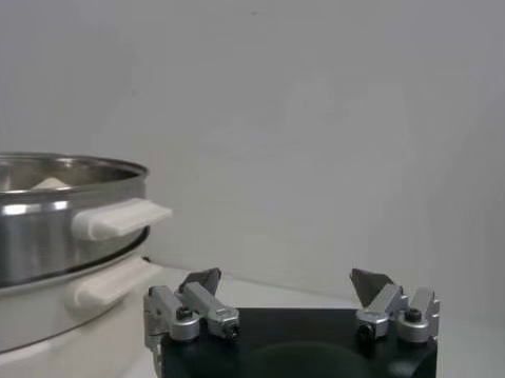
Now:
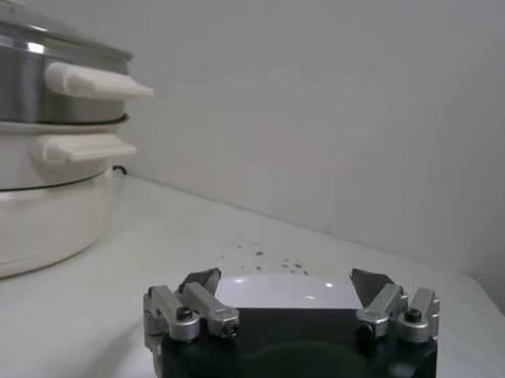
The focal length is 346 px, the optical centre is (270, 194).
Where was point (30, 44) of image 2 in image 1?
[56, 204]
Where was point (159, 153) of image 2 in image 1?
[181, 237]
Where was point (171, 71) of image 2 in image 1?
[183, 159]
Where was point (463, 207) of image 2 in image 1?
[498, 258]
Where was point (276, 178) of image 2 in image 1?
[300, 250]
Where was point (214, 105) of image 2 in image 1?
[229, 187]
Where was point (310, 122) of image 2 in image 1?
[325, 192]
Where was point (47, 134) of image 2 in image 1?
[78, 278]
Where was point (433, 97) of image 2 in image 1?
[446, 153]
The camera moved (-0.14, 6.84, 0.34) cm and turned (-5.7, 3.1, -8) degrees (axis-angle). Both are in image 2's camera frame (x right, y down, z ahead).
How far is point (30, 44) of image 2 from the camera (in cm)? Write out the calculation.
Match in image 1: (56, 204)
Lens distortion: small
With the camera's turn undone = (56, 204) rotated by (5.7, -3.1, 8) degrees = (31, 137)
Parallax in y = 137 - 44 = 93 px
Pixels from centre = 137 - 194 = -57 px
Depth = (focal length * move down - pixels from centre * move ahead) / parallax = (346 * 6.84 - (-57) * 0.34) / 93 = (2366.64 - (-19.38)) / 93 = 2386.02 / 93 = 25.7 cm
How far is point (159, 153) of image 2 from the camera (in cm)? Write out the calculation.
Match in image 1: (181, 237)
Lens distortion: small
With the camera's turn undone = (181, 237) rotated by (5.7, -3.1, 8) degrees = (159, 189)
Parallax in y = 189 - 153 = 36 px
Pixels from centre = 189 - 194 = -5 px
Depth = (focal length * move down - pixels from centre * move ahead) / parallax = (346 * 6.84 - (-5) * 0.34) / 36 = (2366.64 - (-1.7)) / 36 = 2368.34 / 36 = 65.8 cm
